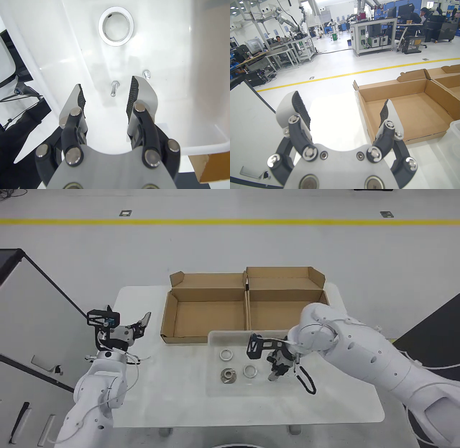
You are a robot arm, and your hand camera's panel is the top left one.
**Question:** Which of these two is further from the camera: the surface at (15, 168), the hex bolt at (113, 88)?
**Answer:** The surface at (15, 168).

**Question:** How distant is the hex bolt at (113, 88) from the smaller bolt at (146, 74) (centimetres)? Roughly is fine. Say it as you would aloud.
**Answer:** Six centimetres.

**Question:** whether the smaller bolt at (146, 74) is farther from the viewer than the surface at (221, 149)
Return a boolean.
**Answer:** True

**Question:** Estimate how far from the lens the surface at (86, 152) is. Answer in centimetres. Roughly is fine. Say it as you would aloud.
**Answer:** Six centimetres.

